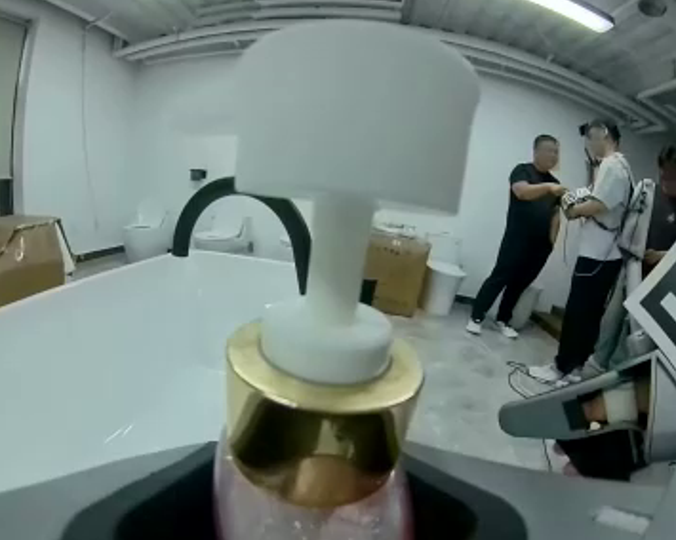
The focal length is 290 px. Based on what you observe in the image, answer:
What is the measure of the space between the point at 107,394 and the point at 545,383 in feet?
7.756

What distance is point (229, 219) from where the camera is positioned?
2968 mm

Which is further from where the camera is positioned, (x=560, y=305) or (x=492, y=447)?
(x=560, y=305)

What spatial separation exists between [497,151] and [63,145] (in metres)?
4.560

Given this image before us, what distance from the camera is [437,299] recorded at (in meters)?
2.642

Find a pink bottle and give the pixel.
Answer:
(313, 529)

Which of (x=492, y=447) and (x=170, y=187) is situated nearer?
(x=492, y=447)

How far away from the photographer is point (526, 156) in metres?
2.880

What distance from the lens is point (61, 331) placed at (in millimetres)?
503

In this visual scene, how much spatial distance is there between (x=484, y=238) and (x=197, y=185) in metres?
3.371

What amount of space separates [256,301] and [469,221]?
2.732 metres

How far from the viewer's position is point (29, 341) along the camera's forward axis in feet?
1.345

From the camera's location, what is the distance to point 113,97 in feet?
8.607

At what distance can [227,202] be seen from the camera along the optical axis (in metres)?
3.239

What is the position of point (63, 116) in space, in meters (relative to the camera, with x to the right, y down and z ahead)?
(-2.732, -1.711, 2.043)

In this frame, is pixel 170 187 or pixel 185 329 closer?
pixel 185 329

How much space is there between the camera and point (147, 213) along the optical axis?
301.7 centimetres

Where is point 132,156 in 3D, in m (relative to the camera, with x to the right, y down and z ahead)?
(-2.629, -1.575, 3.136)
